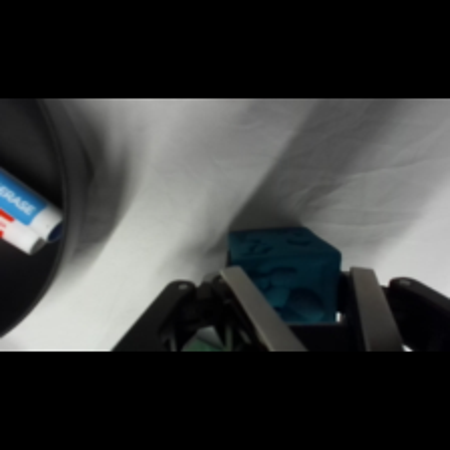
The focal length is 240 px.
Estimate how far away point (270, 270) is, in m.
0.122
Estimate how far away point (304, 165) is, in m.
0.160
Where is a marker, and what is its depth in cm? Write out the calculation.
Pixel: (17, 199)
Edges: (18, 219), (37, 193)
Span in the image = sqrt((37 - 18)^2 + (219 - 193)^2) = 32 px
True span: about 1.7 cm
Depth = focal length * true span / span in the image = 240 * 1.7 / 32 = 12.8 cm
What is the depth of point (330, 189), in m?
0.164
